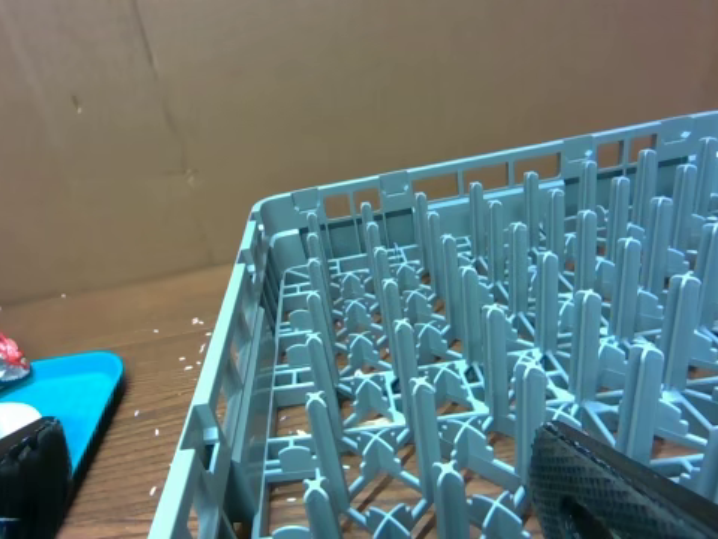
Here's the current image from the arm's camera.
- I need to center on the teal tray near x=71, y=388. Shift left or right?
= left
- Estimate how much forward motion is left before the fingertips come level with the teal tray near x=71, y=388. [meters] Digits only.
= 0.290
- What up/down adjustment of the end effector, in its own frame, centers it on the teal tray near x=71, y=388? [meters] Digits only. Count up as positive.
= -0.219
